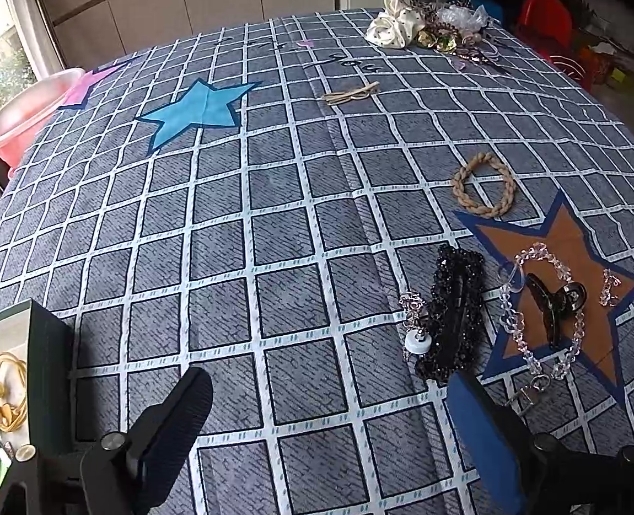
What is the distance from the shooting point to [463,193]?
0.653 feet

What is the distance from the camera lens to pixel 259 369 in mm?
153

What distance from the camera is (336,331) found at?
16.2 centimetres

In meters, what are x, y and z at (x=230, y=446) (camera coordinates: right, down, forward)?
(-0.040, 0.084, 0.132)

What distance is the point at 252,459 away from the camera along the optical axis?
0.422ft

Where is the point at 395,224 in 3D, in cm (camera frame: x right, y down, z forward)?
(4.6, -2.0, 19.6)

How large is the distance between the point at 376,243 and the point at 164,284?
0.123m

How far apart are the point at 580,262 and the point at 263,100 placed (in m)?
0.286

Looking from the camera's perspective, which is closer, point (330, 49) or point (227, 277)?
point (227, 277)

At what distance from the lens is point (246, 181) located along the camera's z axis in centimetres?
22.3

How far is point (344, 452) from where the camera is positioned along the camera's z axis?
0.129m

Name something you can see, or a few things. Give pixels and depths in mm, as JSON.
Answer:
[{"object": "checked tablecloth", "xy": [270, 234], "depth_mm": 198}]

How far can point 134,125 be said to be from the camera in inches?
11.39

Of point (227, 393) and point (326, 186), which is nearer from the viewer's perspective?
point (227, 393)

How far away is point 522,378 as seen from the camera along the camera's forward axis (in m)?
0.139

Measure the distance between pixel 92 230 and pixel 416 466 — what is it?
254 mm

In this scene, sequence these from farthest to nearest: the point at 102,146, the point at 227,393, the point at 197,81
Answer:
the point at 197,81, the point at 102,146, the point at 227,393

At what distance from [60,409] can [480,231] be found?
0.265 m
